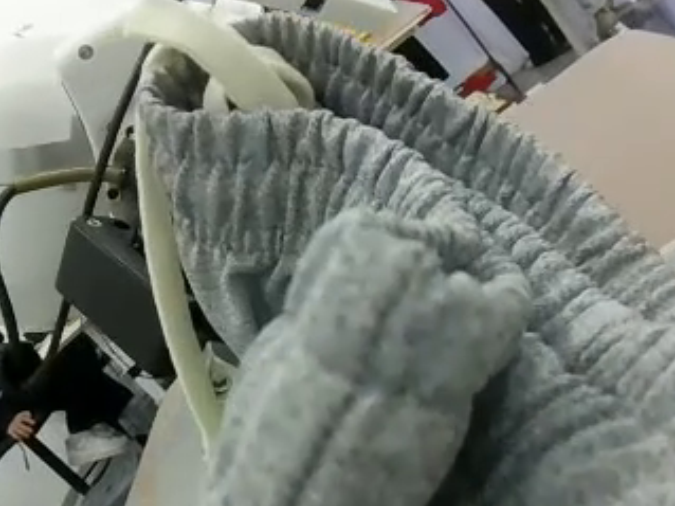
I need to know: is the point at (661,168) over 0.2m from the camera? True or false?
true
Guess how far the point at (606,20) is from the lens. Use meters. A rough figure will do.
3.8m
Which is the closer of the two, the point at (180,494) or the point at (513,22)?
the point at (180,494)
